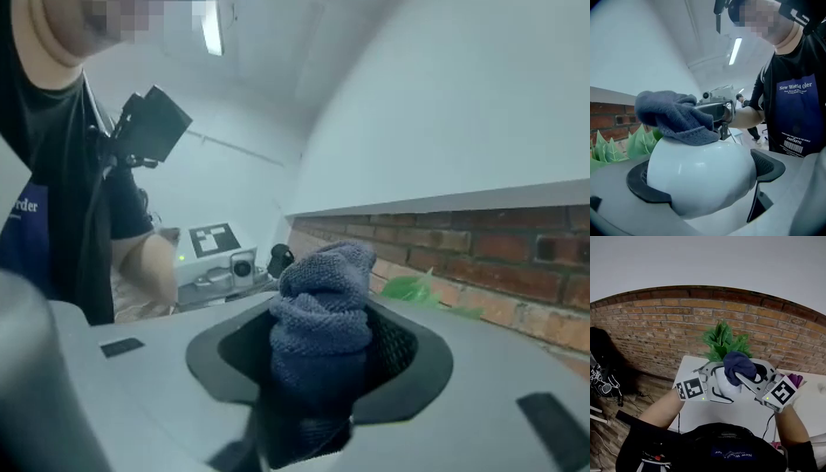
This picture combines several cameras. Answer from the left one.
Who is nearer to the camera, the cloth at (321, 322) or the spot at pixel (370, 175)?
Closer: the cloth at (321, 322)
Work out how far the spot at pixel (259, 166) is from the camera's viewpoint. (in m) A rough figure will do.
The depth is 2.44 meters.
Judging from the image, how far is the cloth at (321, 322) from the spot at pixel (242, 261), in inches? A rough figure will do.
They're about 6 inches apart.
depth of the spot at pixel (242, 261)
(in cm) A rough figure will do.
Estimated at 19 centimeters.
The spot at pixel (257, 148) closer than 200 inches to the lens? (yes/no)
Yes.
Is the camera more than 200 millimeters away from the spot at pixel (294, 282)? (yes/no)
No.
